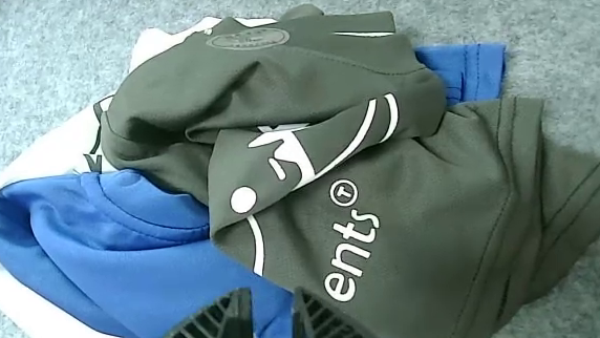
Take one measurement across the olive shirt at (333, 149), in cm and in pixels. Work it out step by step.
Actual span ≈ 21.0 cm
Edge pixels: (164, 52), (561, 280)
Span in pixels = √((561 - 164)² + (280 - 52)²) = 458 px
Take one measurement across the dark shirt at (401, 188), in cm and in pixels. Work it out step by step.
Actual span ≈ 20.9 cm
Edge pixels: (164, 52), (559, 279)
Span in pixels = √((559 - 164)² + (279 - 52)²) = 456 px
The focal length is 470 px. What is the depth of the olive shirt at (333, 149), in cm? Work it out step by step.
Depth = focal length × actual span / span in pixels = 470 × 21.0 / 458 = 21.6 cm
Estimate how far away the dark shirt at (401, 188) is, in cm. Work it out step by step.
Depth = focal length × actual span / span in pixels = 470 × 20.9 / 456 = 21.5 cm
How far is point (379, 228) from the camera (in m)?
0.206
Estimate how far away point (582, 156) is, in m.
0.222
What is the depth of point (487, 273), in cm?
20.4
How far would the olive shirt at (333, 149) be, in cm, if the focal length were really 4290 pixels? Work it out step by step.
Depth = focal length × actual span / span in pixels = 4290 × 21.0 / 458 = 196.7 cm
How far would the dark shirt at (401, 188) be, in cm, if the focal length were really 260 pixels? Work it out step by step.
Depth = focal length × actual span / span in pixels = 260 × 20.9 / 456 = 11.9 cm
